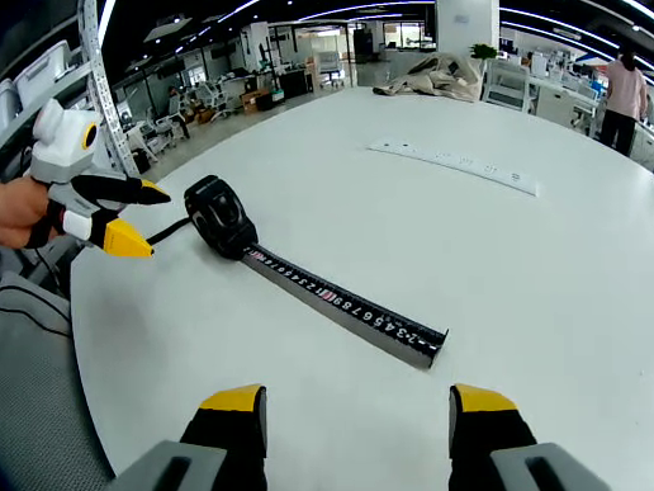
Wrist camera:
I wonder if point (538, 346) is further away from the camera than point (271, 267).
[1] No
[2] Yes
1
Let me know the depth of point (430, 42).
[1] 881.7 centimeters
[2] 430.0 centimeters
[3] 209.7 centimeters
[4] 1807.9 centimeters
2
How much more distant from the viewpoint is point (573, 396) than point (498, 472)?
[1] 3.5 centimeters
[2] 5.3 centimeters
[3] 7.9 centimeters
3
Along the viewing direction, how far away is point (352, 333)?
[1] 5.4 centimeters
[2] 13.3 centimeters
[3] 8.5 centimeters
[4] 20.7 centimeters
4
